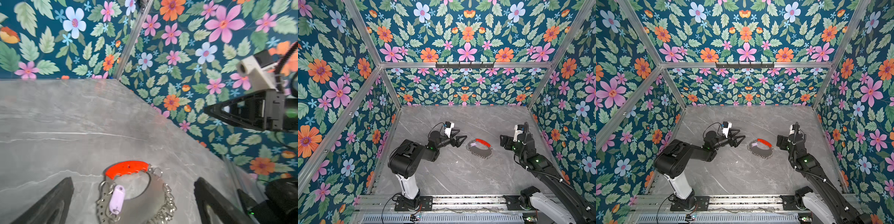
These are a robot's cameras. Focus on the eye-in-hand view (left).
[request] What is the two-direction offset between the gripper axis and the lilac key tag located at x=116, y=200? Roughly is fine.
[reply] left by 0.03 m; down by 0.15 m
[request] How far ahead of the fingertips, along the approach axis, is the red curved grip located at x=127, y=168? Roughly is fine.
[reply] around 0.14 m
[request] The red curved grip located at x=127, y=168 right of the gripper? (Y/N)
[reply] N
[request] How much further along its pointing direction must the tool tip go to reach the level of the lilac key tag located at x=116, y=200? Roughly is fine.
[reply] around 0.08 m
